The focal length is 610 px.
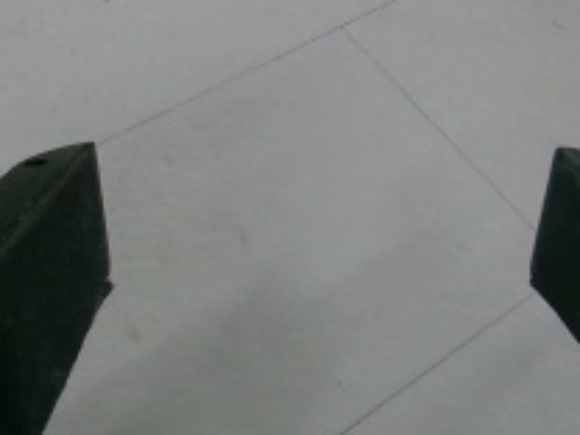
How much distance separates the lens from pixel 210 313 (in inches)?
5.38

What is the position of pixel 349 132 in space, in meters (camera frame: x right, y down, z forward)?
(0.016, -0.022, 0.162)

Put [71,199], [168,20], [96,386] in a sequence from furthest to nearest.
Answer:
[168,20]
[96,386]
[71,199]

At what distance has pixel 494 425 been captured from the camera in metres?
0.128

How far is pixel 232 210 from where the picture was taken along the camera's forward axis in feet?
0.491

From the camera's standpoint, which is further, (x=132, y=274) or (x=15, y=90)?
(x=15, y=90)

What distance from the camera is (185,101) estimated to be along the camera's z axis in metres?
0.165

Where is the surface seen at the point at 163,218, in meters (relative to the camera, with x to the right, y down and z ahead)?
(-0.031, 0.000, 0.148)

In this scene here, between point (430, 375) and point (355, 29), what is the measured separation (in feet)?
0.336

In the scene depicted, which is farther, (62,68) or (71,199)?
(62,68)

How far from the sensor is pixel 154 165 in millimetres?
155

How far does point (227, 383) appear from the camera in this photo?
0.425 feet

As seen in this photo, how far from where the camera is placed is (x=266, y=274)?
0.465ft

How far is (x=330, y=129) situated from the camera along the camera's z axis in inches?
6.40

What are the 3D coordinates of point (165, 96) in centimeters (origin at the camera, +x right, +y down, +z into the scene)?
(-3.4, -3.3, 16.5)

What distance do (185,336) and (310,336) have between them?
28 millimetres

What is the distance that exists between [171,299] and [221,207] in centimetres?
2.6

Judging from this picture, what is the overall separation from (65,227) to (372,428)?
0.076 m

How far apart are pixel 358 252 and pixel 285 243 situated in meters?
0.018

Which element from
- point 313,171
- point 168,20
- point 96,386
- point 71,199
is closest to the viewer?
point 71,199

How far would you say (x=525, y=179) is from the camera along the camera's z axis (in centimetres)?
15.7
